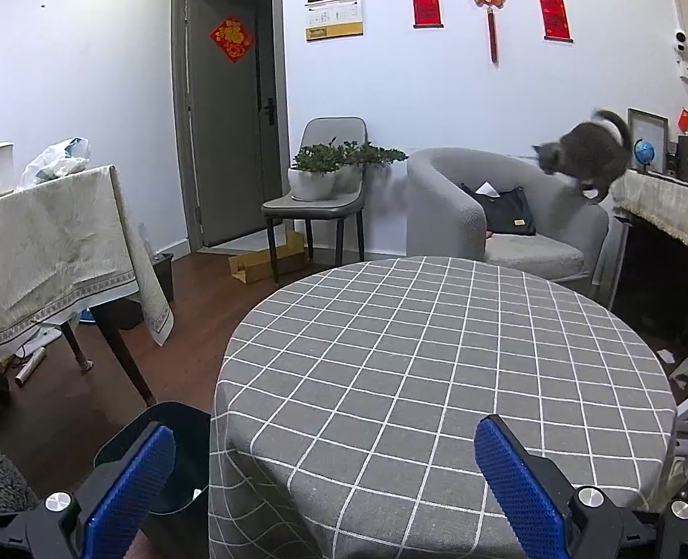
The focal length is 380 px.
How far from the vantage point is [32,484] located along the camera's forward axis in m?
0.64

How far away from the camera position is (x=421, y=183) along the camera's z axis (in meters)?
1.25

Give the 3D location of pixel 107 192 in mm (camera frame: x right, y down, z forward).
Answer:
(-487, -193, 654)

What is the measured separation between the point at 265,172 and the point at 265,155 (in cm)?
14.4

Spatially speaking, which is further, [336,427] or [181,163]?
[181,163]

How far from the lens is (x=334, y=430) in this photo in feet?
0.84

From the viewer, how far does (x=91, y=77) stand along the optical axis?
60.69 inches

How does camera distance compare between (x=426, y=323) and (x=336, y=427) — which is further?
(x=426, y=323)

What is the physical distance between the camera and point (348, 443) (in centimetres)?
24.2

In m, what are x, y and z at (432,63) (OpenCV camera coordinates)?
(0.436, -1.053, 1.564)

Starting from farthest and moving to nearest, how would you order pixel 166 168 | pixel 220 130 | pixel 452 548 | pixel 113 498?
pixel 220 130, pixel 166 168, pixel 452 548, pixel 113 498

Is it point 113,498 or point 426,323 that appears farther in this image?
point 426,323

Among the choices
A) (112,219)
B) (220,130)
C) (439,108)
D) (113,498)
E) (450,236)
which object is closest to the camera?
(113,498)

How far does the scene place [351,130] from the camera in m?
1.77

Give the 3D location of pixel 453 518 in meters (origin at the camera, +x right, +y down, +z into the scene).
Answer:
(0.066, 0.136, 0.178)

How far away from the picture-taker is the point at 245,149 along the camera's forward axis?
8.970 feet

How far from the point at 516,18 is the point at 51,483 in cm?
249.2

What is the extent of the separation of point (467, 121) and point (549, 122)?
1.330 feet

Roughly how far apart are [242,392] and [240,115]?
278.0 cm

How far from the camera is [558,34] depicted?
1265 millimetres

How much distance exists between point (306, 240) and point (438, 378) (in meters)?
1.81

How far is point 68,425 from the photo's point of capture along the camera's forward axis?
2.897 ft

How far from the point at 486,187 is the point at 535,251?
0.46 meters
